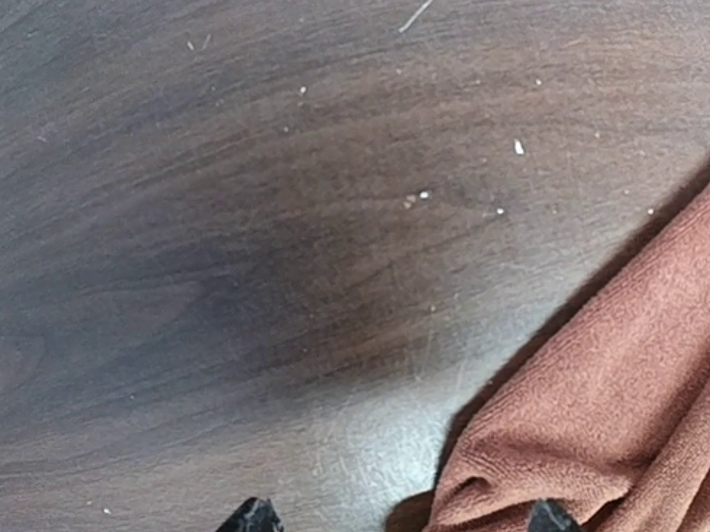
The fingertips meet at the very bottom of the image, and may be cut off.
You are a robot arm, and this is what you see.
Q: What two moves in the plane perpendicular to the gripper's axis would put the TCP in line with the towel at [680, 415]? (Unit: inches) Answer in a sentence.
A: Aligning the claw with the towel at [680, 415] in the gripper's frame takes 4.1 inches right and 1.0 inches down.
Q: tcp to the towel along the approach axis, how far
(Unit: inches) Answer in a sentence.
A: To be level with the towel, the gripper must still advance 2.3 inches.
